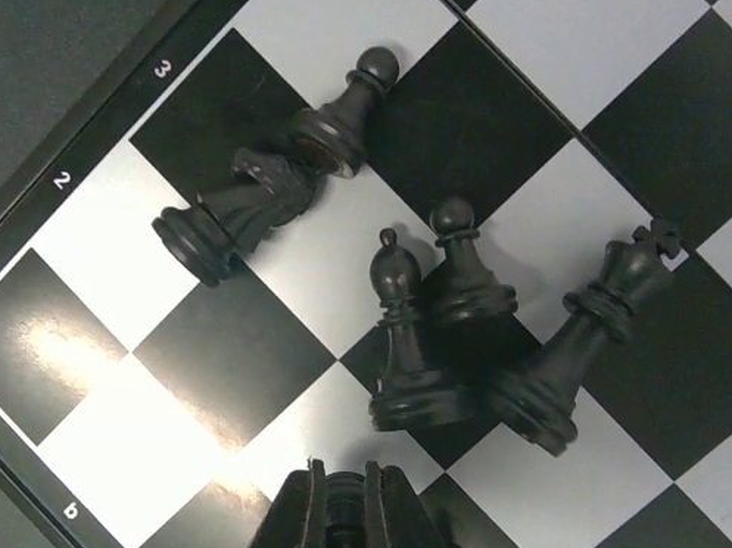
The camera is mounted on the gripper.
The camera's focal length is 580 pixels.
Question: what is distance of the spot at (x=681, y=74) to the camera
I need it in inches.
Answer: ~4.4 inches.

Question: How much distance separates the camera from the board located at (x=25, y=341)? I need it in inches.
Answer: ~4.7 inches.

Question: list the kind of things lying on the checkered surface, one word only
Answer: Chessmen

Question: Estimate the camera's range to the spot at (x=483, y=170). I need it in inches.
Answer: ~4.5 inches.

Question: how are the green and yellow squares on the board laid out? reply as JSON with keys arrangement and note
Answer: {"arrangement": "alternating checkered pattern", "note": "the squares are black and white, not green and yellow"}

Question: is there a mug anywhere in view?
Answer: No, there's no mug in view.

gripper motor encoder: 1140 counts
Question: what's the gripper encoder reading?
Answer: 1140 counts

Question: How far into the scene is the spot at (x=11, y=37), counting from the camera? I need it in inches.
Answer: ~5.2 inches.

